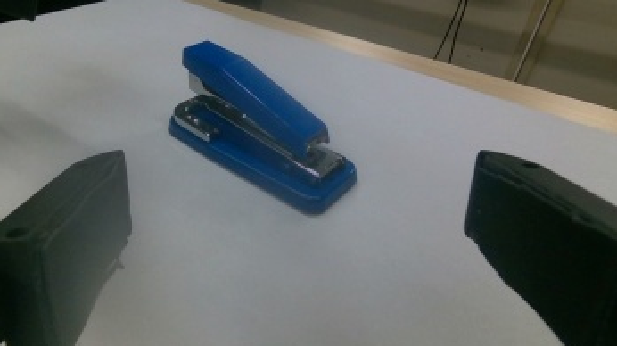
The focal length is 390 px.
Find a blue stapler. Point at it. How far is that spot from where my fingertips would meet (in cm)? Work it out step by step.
Where the fingertips would meet: at (292, 164), depth ≈ 11.2 cm
Blue stapler: at (245, 123), depth ≈ 24.9 cm
Ahead = object depth - fingertip depth = 24.9 - 11.2 = 13.7 cm
Right of the fingertips ≈ -1.9 cm
Down from the fingertips ≈ -1.8 cm
Straight-line distance = √(ahead² + right² + down²) = √(13.7² + (-1.9)² + (-1.8)²) = 13.9 cm
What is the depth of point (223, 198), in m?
0.23
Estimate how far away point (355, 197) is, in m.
0.23
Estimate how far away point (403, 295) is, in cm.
17.6
